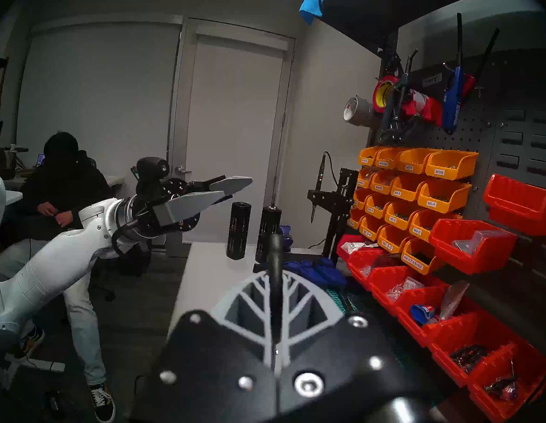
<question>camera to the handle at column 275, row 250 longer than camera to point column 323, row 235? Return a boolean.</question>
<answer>false</answer>
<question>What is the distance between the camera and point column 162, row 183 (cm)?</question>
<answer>30.5</answer>
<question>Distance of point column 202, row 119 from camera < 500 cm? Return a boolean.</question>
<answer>true</answer>
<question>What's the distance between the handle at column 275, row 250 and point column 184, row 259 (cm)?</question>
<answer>263.8</answer>
